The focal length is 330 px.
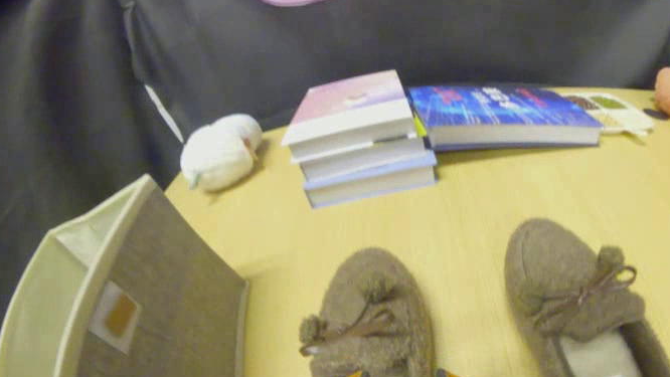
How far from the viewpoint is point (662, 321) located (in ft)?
0.505

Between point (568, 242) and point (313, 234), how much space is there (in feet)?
0.938

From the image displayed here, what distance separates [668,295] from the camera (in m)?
0.170

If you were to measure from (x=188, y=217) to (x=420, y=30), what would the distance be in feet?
2.212

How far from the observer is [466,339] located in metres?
0.221

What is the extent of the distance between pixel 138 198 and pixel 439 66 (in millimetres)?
739

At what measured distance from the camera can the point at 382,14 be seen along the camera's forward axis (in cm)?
68.3

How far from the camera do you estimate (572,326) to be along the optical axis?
14.8cm

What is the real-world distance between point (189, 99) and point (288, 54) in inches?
12.20

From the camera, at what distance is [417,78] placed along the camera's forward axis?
2.554 feet

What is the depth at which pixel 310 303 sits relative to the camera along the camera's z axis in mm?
310

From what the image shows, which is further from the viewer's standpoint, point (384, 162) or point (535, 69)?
point (535, 69)

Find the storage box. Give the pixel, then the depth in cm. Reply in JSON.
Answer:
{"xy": [153, 349], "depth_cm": 18.0}

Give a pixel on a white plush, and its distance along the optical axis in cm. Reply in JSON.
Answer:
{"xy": [218, 150], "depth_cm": 54.3}

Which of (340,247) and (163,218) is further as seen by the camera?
(340,247)

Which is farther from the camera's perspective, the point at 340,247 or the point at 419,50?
the point at 419,50

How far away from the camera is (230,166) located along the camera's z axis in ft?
1.821

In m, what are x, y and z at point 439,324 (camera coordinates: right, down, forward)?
(0.085, 0.129, 0.243)

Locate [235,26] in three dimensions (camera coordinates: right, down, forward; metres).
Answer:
(-0.274, -0.485, 0.725)
